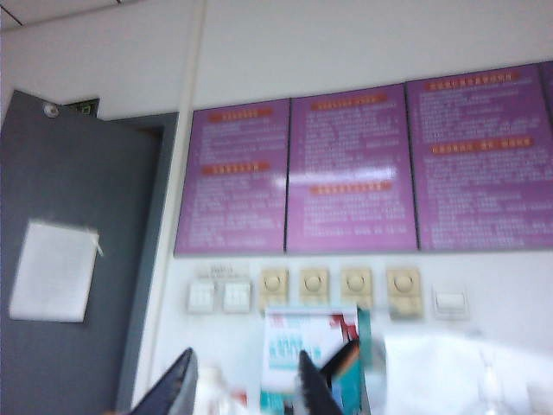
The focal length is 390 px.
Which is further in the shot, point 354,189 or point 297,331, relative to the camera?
point 354,189

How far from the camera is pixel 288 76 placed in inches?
57.14

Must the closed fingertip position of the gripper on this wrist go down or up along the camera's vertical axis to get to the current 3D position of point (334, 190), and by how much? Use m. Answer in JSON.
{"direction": "up", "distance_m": 0.087}

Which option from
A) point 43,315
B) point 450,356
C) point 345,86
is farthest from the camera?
point 345,86

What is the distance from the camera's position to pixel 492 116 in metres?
1.195

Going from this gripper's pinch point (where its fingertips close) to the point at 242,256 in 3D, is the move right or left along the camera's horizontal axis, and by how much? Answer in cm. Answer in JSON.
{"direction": "left", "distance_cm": 11.8}

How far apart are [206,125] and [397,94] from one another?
0.690 m

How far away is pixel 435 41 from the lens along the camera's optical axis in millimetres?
1335

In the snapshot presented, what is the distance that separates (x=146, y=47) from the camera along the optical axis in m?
1.716

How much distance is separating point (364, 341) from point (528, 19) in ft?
3.779

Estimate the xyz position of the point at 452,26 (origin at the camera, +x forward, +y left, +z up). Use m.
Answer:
(1.335, -0.578, 0.608)

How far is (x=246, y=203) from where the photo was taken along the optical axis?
1323 millimetres

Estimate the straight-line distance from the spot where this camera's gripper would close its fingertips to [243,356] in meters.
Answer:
1.157

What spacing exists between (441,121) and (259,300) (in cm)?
79.3

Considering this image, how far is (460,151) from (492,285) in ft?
1.307

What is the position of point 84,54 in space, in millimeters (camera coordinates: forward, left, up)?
(1816, 907, 700)

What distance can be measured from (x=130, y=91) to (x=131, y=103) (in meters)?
0.064

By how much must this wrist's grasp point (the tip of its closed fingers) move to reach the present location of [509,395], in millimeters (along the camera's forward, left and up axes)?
(435, -317, -219)

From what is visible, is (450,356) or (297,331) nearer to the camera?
(450,356)

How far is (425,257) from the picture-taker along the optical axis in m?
1.131

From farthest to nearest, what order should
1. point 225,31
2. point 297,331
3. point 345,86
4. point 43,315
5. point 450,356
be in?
point 225,31 > point 345,86 > point 43,315 > point 297,331 > point 450,356

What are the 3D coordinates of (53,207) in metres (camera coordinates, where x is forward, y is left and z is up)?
(1.206, 0.697, -0.003)

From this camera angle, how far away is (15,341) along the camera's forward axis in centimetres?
107.6

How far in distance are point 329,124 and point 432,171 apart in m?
0.369

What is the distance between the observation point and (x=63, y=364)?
1.137 metres

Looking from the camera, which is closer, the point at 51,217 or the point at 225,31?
the point at 51,217

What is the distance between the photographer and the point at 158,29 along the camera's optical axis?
1.732 m
